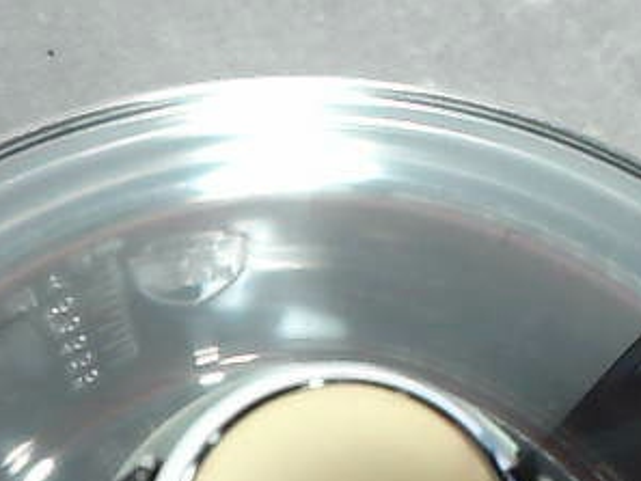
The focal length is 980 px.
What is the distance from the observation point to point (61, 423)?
0.210 metres

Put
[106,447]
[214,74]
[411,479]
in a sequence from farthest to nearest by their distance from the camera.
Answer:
[214,74]
[106,447]
[411,479]

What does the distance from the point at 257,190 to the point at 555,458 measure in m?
0.087

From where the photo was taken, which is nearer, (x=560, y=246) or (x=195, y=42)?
(x=560, y=246)

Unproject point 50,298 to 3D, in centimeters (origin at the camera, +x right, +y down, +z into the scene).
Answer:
(-5.7, 1.2, 20.7)

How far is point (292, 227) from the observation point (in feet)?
0.718

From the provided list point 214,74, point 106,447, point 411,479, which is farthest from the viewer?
point 214,74

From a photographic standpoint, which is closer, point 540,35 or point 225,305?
point 225,305

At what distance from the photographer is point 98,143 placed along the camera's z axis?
0.695 ft

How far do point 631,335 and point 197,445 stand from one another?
0.127 metres

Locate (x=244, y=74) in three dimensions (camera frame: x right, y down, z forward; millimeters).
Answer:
(-31, -69, 413)

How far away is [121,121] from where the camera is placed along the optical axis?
214mm

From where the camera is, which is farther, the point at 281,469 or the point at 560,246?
the point at 560,246

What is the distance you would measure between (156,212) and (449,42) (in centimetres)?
24.7

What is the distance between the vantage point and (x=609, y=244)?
0.213 m

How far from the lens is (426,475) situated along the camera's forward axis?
110 mm

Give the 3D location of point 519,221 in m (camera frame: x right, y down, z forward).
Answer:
(0.044, -0.004, 0.216)

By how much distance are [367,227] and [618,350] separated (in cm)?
6.1

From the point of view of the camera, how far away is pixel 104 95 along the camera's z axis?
40.3cm

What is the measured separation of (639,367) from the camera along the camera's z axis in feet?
0.686

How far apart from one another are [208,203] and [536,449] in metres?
0.090

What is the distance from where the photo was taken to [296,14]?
1.421ft

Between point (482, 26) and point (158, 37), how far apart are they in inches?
5.50
